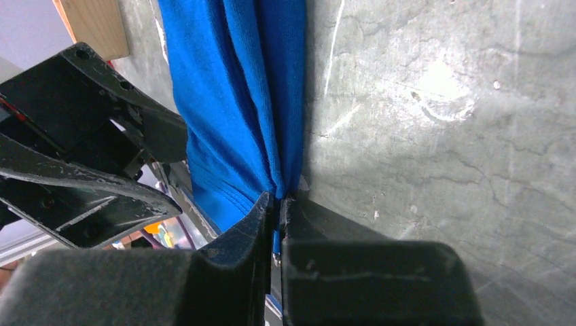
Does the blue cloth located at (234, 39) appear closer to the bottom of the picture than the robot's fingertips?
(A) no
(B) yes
A
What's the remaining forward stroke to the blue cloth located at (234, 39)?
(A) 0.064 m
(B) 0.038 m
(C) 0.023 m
C
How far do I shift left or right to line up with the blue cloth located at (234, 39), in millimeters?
16 mm left
